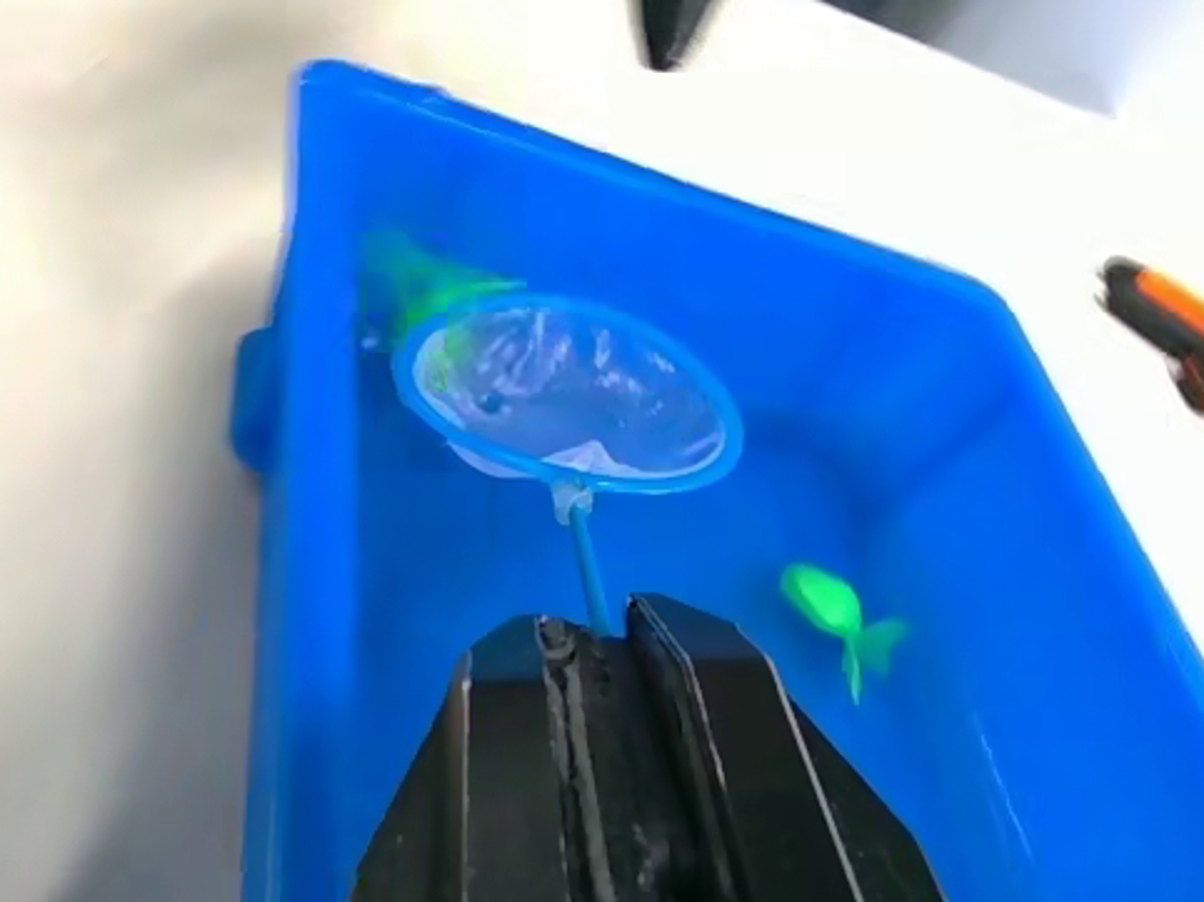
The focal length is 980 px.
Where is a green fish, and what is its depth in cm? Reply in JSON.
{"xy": [830, 603], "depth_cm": 24.1}
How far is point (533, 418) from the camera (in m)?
0.197
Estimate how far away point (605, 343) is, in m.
0.214
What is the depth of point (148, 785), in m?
0.174
